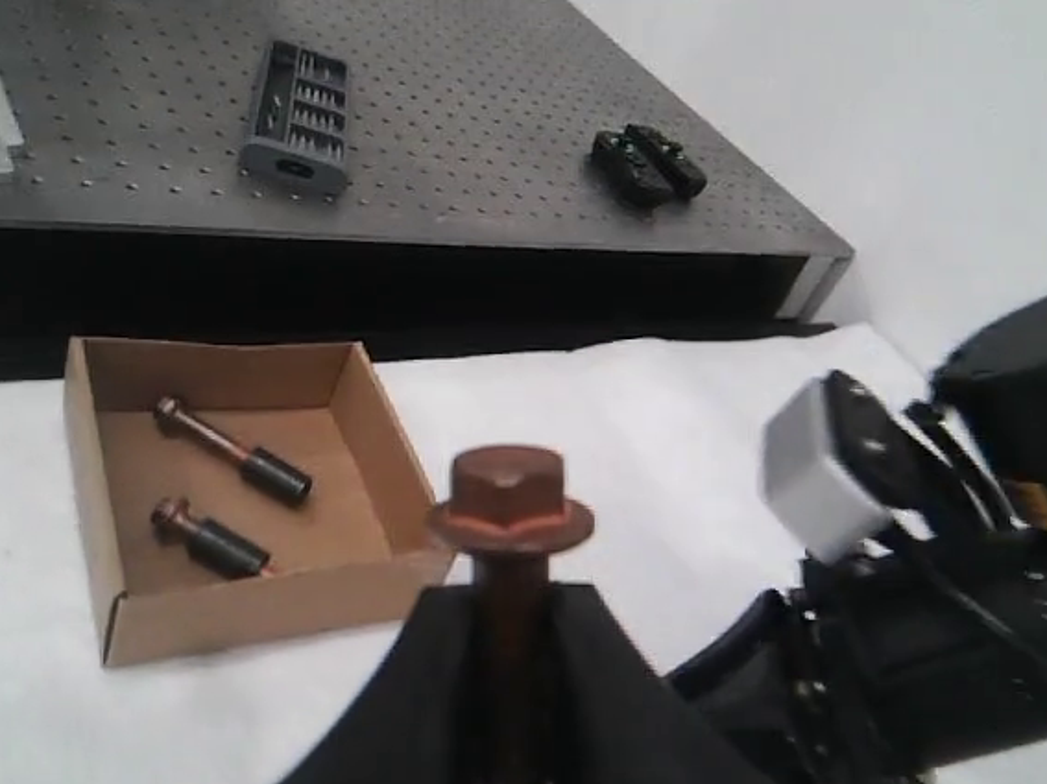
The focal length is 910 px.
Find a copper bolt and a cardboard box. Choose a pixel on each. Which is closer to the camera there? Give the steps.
Copper bolt: pixel (508, 515), depth ≈ 10.3 cm
Cardboard box: pixel (336, 534), depth ≈ 45.0 cm
Depths: 10.3 < 45.0
Closer: copper bolt
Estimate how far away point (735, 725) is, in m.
0.277
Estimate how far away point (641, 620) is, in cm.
48.8
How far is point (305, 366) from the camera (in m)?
0.495
